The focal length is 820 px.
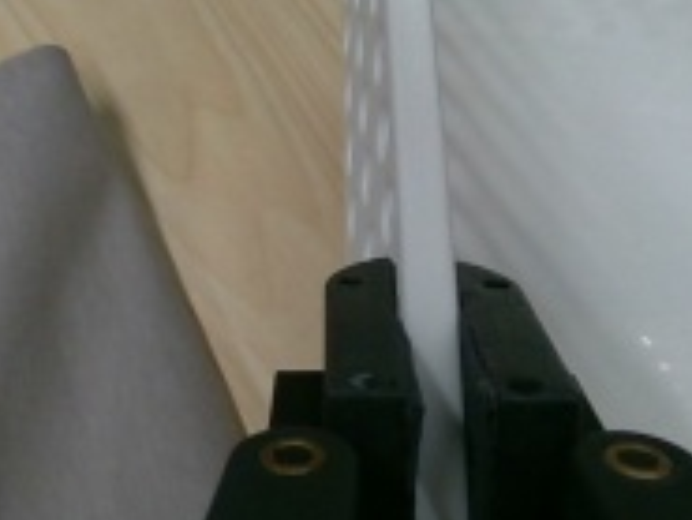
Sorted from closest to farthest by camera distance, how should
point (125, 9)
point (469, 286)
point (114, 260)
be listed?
point (469, 286), point (114, 260), point (125, 9)

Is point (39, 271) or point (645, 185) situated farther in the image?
point (645, 185)

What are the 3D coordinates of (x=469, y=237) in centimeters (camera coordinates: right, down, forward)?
(2.9, -0.5, 19.5)

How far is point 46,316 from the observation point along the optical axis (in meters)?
0.18

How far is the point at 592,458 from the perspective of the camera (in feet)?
0.22

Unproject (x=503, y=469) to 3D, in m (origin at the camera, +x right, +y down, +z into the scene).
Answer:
(0.014, 0.019, 0.072)

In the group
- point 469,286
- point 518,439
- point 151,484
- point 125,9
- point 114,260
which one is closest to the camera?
point 518,439

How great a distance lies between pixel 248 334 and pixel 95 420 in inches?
1.59

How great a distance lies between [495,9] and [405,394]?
0.17 metres

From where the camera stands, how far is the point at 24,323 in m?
0.17

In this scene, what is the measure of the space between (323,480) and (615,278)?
0.14 meters

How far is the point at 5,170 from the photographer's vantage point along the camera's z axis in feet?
0.60

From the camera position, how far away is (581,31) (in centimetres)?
21.9

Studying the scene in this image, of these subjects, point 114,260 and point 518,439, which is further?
point 114,260

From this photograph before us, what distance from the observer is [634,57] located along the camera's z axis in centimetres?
21.8

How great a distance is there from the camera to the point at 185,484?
0.555 feet

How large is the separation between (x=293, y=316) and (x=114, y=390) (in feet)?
0.15

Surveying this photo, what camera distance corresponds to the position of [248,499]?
2.49 inches

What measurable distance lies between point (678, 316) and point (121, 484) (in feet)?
0.43

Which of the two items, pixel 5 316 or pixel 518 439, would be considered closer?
pixel 518 439

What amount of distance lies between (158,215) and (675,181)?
0.429ft

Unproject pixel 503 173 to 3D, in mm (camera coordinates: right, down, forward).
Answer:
(39, -21, 201)

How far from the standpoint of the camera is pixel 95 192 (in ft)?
0.64
